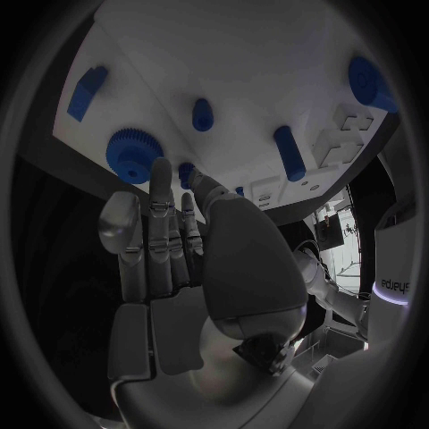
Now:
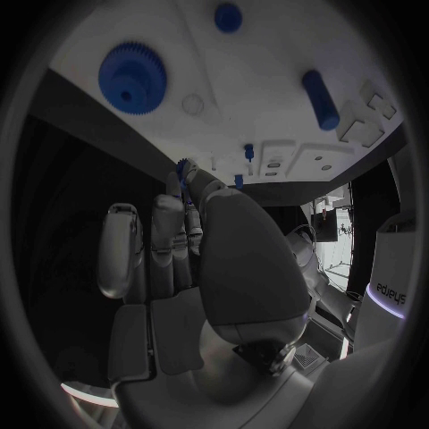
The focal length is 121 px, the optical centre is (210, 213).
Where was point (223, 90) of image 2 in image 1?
[209, 158]
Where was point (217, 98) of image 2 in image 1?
[205, 164]
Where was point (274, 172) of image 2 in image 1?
[267, 203]
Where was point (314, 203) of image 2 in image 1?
[315, 212]
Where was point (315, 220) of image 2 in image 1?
[319, 228]
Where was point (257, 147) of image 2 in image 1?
[247, 187]
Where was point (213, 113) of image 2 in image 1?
[204, 173]
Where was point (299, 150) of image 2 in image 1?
[285, 181]
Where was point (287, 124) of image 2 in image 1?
[269, 166]
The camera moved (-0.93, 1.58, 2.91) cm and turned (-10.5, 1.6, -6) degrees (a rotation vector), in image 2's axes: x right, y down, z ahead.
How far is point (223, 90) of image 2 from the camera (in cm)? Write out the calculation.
In image 1: (209, 158)
Lens distortion: too large to triangulate
Estimated depth ≈ 8.1 cm
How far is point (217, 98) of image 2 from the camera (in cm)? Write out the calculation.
In image 1: (205, 164)
Lens distortion: too large to triangulate
Estimated depth ≈ 8.9 cm
